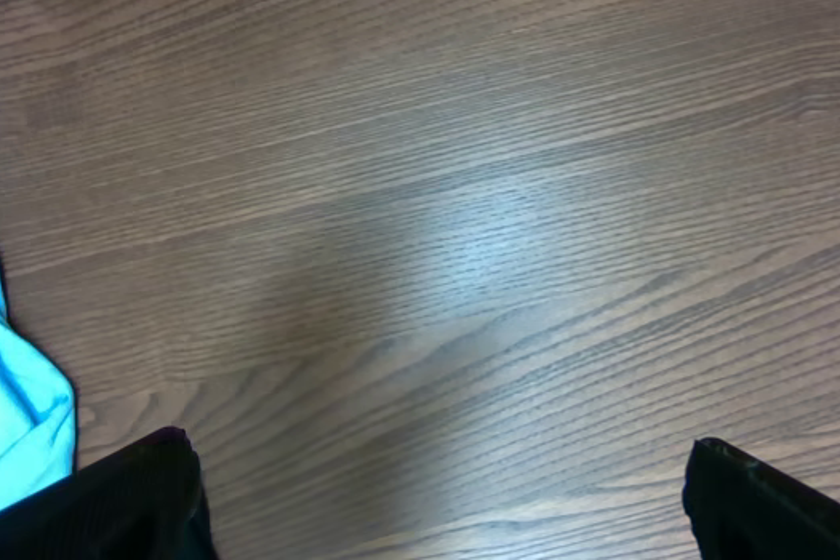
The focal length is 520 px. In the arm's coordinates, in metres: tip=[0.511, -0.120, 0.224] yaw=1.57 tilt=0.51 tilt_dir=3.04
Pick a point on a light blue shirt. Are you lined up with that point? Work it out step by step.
Light blue shirt: pixel (0, 394)
Spot straight below the gripper: (419, 346)
Gap right in the image ≈ -0.237 m
Gap up in the image ≈ -0.026 m
Image right, in the arm's axes = (cos(yaw), sin(yaw)) = (cos(1.57), sin(1.57)) = (0.001, 1.000)
Image up, in the arm's axes = (-sin(yaw), cos(yaw)) = (-1.000, 0.001)
Move = gap right × image right + gap up × image up = -0.237 × (0.001, 1.000) + (-0.026) × (-1.000, 0.001) = (0.026, -0.237) m
Goal = tip + move = (0.511, -0.120) + (0.026, -0.237) = (0.537, -0.357) m
Length of the move = √(0.026² + (-0.237)²) = 0.238 m
Lined up (within 0.02 m)? 0.238 ≥ 0.02, so no
